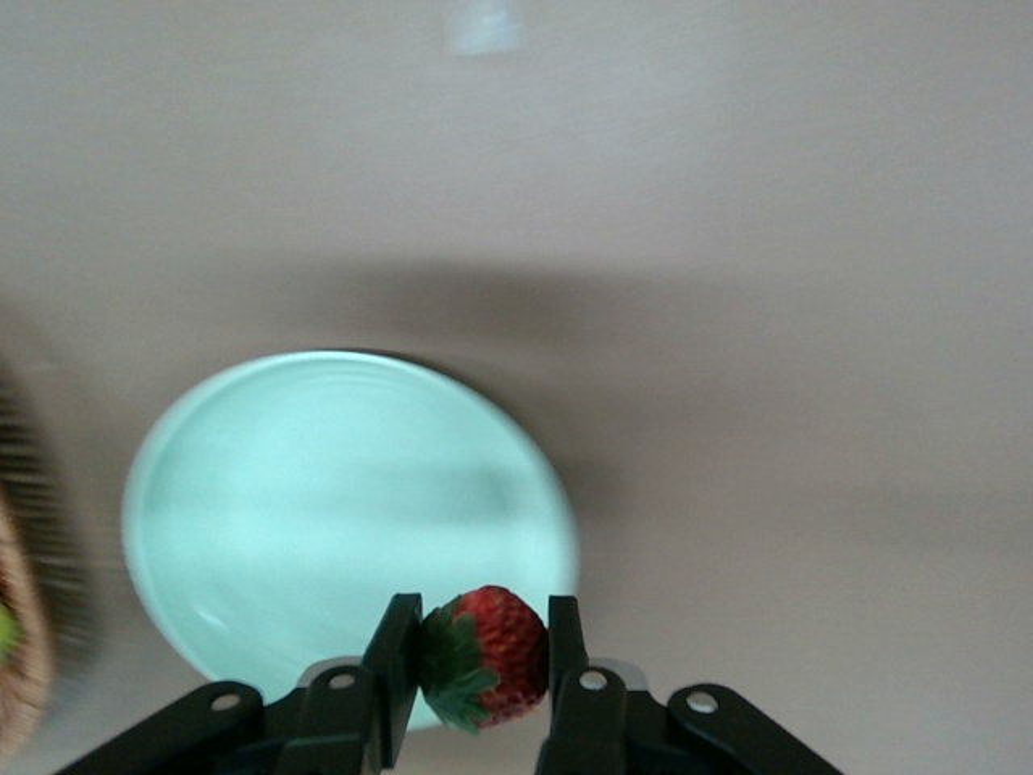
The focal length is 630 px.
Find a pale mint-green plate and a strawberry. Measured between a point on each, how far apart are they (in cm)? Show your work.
Pale mint-green plate: pixel (313, 485), depth ≈ 29.6 cm
Strawberry: pixel (486, 641), depth ≈ 13.9 cm
Offset across the image ≈ 9.1 cm
Depth offset = 29.6 - 13.9 = 15.7 cm
Straight-line distance = √(offset across the image² + depth offset²) = √(9.1² + 15.7²) = 18.1 cm
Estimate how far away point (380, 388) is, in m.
0.279
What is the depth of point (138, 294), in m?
0.272
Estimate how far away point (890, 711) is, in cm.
33.9
